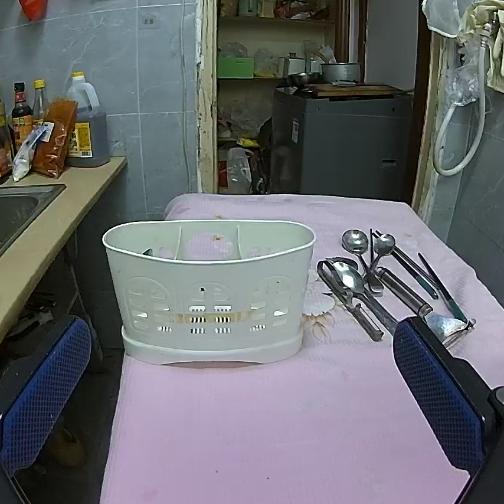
Does hugging the right side of the frame give more or less clearance from the doorway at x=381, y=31 than hugging the left side?
Options: more | less
=> less
A hand reaching in from which edge of the photo is more likely to knock the doorway, right or left?
Options: left | right
=> right
